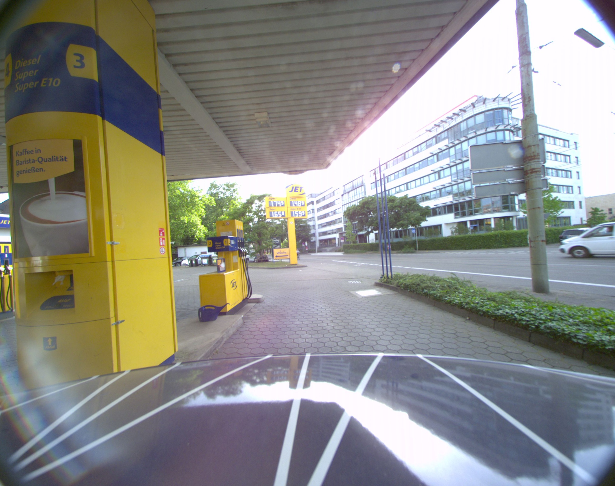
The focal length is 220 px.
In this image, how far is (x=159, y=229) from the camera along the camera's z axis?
2.65m

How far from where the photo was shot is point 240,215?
25531mm

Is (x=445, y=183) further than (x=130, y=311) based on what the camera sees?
Yes

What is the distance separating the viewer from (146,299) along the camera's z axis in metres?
2.39

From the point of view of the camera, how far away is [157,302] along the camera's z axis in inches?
100

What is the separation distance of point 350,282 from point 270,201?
1266cm

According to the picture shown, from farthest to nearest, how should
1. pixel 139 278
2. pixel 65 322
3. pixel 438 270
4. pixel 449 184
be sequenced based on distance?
pixel 449 184, pixel 438 270, pixel 139 278, pixel 65 322

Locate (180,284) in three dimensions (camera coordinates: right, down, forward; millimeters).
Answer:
(-7755, 2383, 13038)

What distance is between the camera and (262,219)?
2595cm

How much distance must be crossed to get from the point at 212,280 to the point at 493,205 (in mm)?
39185

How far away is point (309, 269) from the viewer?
59.8 feet

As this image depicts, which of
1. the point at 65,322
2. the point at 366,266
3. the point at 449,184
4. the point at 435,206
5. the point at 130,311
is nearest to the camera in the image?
the point at 65,322

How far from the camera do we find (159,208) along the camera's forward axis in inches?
108

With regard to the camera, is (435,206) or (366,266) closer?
(366,266)

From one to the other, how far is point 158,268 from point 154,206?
2.49ft

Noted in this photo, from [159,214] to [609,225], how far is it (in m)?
56.4

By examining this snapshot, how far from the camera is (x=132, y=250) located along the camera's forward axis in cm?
226

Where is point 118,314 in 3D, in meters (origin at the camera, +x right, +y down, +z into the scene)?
(-1.79, 0.65, 2.04)

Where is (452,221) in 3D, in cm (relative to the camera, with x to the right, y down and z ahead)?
(2381, -404, 3569)

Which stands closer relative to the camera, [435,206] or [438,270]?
[438,270]

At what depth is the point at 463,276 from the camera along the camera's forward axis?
34.2ft

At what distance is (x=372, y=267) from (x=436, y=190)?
29674mm

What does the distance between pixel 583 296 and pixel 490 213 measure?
3147cm
